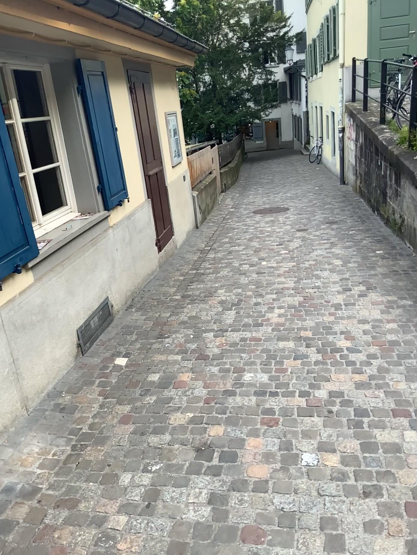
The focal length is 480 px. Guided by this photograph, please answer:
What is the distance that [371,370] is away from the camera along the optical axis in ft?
9.95

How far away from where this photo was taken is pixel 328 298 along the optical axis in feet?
14.2

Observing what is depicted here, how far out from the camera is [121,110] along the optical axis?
4.90m

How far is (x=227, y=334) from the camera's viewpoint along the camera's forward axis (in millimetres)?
3829

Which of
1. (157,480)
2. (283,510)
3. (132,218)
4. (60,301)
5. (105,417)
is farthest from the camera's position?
(132,218)

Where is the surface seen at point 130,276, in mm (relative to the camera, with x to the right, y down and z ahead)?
(-786, -11, 4824)

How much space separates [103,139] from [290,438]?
3177 mm

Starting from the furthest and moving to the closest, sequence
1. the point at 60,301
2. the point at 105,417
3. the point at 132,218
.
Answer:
the point at 132,218
the point at 60,301
the point at 105,417

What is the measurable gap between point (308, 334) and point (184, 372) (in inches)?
40.4

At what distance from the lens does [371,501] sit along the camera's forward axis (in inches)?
79.3

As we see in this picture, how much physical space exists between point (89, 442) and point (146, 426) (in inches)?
12.3

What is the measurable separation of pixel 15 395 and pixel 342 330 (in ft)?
7.66

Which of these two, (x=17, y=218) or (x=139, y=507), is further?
(x=17, y=218)

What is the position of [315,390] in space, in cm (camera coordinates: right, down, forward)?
(64, 68, 288)

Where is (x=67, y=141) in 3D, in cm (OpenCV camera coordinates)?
(-117, -113, 397)

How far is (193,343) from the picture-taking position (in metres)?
3.74

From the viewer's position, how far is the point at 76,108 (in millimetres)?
3932

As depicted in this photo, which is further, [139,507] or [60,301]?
[60,301]

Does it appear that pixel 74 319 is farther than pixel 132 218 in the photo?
No

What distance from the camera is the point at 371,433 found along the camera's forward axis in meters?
2.43

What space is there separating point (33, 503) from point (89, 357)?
1495mm

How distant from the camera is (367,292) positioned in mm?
4364

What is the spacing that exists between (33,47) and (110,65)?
117 centimetres
